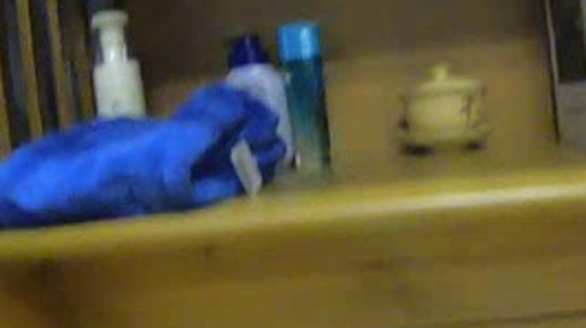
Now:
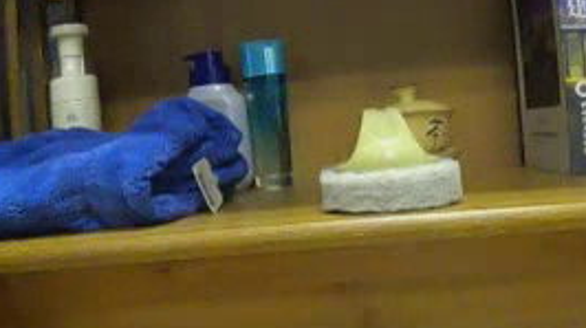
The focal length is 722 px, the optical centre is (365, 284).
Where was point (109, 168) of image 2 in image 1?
[150, 157]
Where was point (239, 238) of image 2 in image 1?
[275, 222]
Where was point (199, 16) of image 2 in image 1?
[236, 0]
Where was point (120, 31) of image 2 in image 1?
[160, 16]
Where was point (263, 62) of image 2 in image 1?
[299, 45]
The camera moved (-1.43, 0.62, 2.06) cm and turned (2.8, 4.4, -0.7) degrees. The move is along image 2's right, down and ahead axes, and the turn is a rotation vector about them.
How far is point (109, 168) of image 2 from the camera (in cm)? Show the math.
Same point in image 1: (150, 157)
Lens distortion: too large to triangulate
Estimated depth ≈ 38.4 cm
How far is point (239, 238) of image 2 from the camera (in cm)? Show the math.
Same point in image 1: (275, 222)
Lens distortion: too large to triangulate
Estimated depth ≈ 36.2 cm
